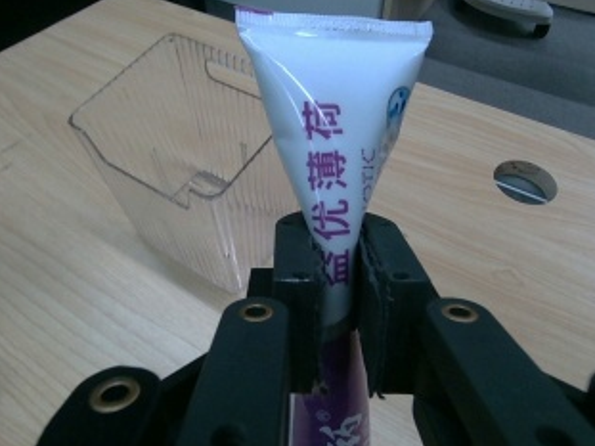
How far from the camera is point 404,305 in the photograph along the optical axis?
75 millimetres

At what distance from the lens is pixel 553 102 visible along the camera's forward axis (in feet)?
4.429

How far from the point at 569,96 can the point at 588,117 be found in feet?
0.363

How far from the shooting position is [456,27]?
64.28 inches

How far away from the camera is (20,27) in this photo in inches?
54.93

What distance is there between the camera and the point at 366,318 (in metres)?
0.087

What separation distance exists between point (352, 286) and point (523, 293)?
0.234 metres

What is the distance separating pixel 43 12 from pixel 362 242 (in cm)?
177.5

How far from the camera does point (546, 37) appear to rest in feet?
5.211

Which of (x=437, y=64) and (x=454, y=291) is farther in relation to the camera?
(x=437, y=64)

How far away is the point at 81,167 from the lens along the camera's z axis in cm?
35.3

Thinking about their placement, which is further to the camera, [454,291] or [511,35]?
[511,35]

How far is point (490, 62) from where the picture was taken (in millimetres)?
1487

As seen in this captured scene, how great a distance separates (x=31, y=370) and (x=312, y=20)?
27.1 centimetres

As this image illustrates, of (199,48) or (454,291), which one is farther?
(454,291)

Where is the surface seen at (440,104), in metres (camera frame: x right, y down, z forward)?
(0.140, -0.116, 0.404)

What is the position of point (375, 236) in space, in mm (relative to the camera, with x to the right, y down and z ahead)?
(17, 3, 91)
